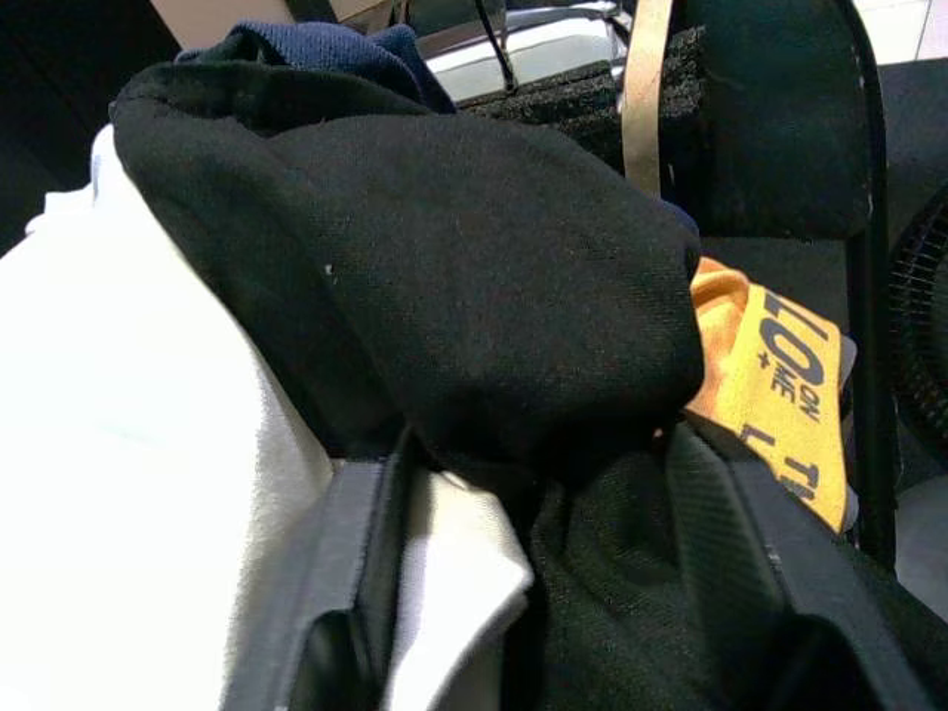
### Looking at the black garment at (455, 273), how wide is it?
A: 5.8 centimetres
B: 8.6 centimetres
A

### What's the physical length of the black garment at (455, 273)?
A: 9.8 centimetres
B: 5.6 centimetres
C: 17.1 centimetres
A

